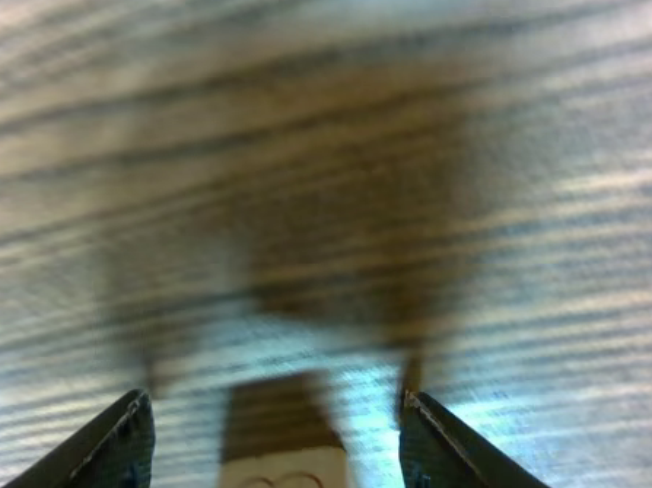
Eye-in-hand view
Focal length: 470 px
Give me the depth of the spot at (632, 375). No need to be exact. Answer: 10 cm
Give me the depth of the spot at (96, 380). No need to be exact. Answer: 10 cm
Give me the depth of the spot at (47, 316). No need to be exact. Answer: 9 cm
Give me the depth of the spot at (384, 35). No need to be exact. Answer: 7 cm
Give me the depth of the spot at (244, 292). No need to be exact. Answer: 9 cm
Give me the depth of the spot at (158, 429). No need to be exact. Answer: 10 cm
